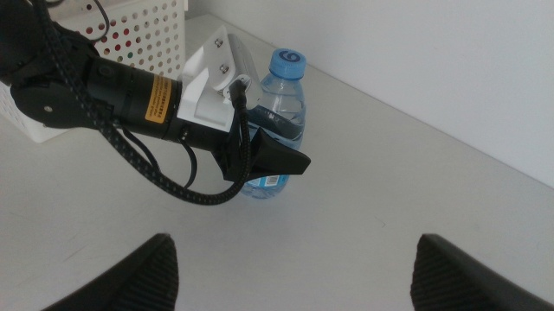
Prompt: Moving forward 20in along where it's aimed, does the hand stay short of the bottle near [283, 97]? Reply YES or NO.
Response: NO

